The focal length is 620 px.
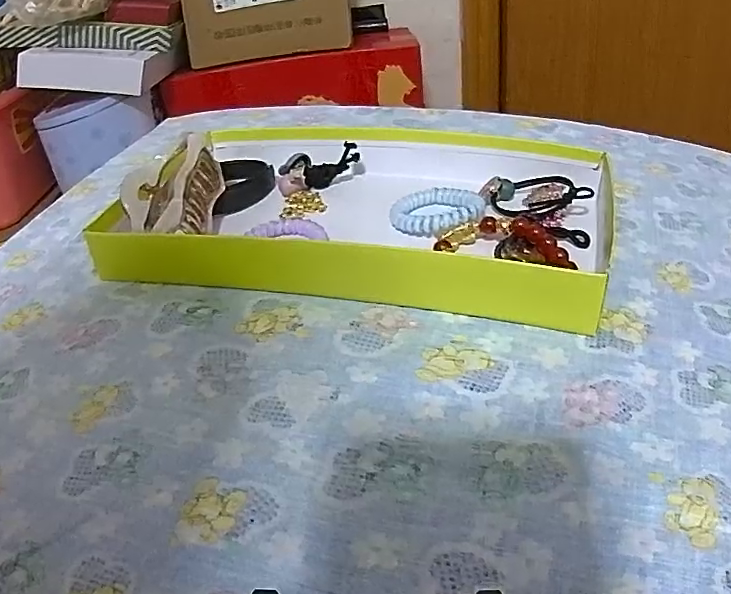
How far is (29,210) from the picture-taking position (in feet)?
3.011

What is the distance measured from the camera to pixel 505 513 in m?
0.192

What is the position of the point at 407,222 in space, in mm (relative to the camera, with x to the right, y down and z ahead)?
(23, -43, 348)

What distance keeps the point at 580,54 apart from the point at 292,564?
106.8 cm

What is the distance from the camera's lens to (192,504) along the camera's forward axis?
20.5cm

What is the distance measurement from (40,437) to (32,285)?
15.0cm

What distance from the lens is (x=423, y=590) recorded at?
171 mm

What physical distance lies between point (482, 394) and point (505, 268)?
0.057 metres

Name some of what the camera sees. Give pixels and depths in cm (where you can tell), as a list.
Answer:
- lime-green tray (336, 274): 29.2 cm
- light blue coil hair tie (432, 211)

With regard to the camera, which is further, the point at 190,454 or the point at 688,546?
the point at 190,454

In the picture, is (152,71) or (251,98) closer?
(152,71)

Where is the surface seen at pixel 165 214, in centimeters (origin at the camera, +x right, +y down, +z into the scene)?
(-10.8, -4.9, 32.6)

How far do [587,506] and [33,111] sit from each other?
3.263 ft

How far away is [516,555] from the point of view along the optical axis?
17.8 centimetres

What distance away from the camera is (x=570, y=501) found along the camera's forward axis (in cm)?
19.4

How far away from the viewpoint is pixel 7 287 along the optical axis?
36.2cm

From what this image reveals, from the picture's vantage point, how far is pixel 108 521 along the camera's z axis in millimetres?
202

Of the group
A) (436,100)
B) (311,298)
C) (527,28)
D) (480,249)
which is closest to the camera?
(311,298)
